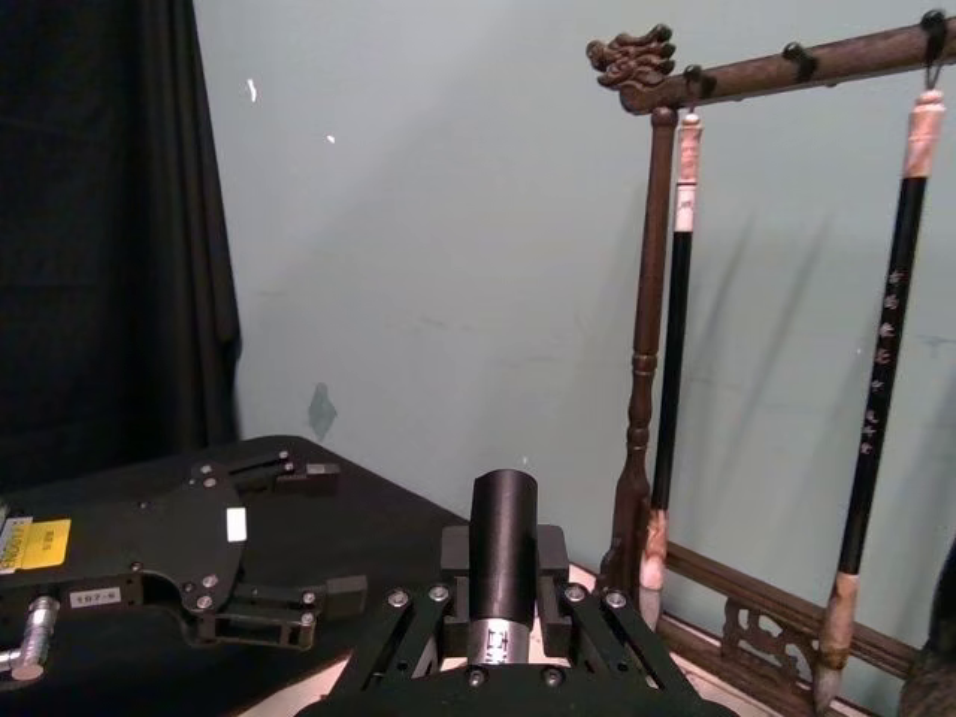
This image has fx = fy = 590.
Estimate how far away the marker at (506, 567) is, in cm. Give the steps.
Real size ≈ 1.7 cm
Opposite edges: (469, 567), (534, 568)
Size in the image = √((534 - 469)² + (568 - 567)²) = 65 px
Distance = focal length · real size / size in the image = 590 · 1.7 / 65 = 15.4 cm
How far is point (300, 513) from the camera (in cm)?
56.4
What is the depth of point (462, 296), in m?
0.532
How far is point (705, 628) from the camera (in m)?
0.401
